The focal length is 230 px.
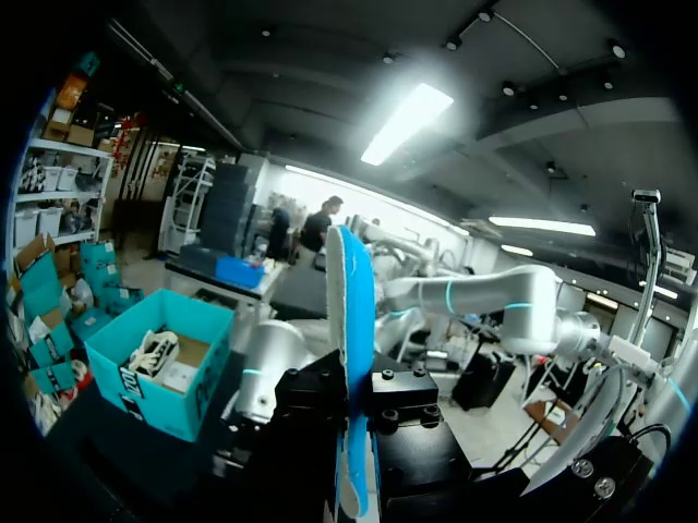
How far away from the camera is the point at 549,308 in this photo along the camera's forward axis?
0.332 metres

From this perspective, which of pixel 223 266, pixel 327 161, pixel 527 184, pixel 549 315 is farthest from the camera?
pixel 327 161

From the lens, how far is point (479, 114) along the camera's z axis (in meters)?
1.868

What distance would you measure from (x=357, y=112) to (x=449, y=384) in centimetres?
353.5

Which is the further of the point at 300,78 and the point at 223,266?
the point at 300,78

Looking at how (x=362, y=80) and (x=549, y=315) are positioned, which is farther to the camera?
(x=362, y=80)

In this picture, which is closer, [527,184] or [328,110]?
[527,184]

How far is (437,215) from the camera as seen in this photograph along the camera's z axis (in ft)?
16.187

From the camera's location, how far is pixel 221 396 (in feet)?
1.532

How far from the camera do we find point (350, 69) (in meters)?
1.855

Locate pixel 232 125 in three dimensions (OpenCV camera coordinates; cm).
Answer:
(-216.6, -251.1, 308.5)

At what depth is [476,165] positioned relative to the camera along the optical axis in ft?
9.772

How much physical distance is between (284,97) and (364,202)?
110.79 inches

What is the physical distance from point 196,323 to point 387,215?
4.786 metres

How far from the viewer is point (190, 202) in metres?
3.126

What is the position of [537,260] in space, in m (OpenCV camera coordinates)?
(5.167, -0.190, 5.064)

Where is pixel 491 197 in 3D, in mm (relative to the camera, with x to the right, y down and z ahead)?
(2672, -1374, 3822)

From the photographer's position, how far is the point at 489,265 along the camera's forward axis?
5349 mm

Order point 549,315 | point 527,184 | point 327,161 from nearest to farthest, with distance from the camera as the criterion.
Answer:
point 549,315
point 527,184
point 327,161

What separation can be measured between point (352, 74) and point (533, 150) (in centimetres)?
237.7

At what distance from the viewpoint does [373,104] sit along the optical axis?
2425 millimetres

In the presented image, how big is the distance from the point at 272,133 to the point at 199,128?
5.331ft

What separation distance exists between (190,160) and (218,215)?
285.0 cm
